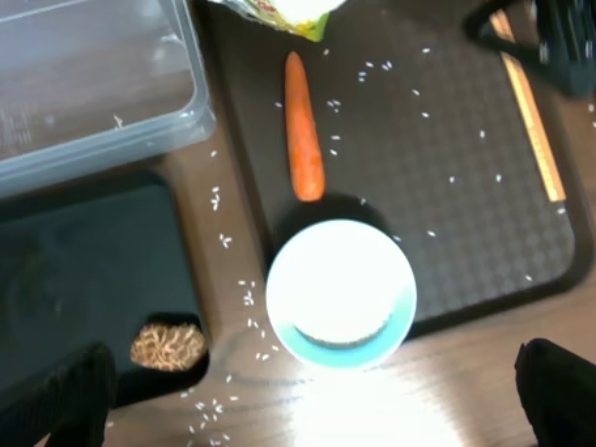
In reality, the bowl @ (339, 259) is five inches wide.
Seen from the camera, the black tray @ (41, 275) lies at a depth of fifteen inches.
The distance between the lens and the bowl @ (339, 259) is fourteen inches.
